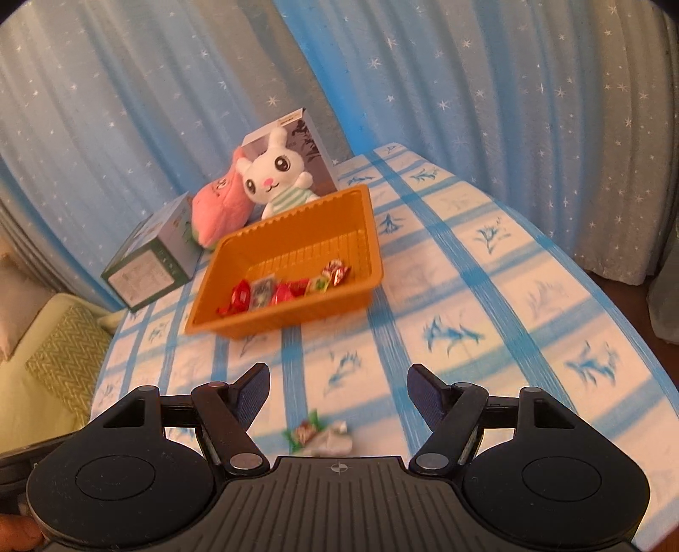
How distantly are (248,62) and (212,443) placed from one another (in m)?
0.77

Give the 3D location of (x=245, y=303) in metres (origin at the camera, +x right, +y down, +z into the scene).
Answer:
(-0.134, 0.014, 0.443)

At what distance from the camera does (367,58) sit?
0.60m

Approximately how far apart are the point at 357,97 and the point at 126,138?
2.236 ft

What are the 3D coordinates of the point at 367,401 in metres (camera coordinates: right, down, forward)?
(0.028, 0.105, 0.296)

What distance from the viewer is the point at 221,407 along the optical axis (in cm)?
7.9

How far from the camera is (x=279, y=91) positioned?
62.2 centimetres

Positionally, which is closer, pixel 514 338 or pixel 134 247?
pixel 514 338

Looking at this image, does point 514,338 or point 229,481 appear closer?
point 229,481

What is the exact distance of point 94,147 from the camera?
2.370 ft

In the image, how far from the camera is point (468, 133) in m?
0.69

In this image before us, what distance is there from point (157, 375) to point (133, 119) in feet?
2.50

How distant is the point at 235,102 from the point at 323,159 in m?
0.38

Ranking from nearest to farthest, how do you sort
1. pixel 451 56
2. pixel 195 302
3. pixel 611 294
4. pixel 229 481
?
pixel 229 481
pixel 195 302
pixel 451 56
pixel 611 294

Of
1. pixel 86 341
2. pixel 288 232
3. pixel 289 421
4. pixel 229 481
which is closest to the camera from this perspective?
pixel 229 481

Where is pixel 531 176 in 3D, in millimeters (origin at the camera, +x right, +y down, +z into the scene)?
(565, -344, 760)

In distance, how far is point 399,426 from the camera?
0.26 m

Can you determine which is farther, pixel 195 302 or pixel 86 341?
pixel 86 341

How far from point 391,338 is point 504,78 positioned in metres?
0.71

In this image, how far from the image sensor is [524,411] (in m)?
0.07

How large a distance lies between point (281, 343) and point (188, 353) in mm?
179

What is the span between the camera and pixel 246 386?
10.4cm

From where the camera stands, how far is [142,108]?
2.259 feet
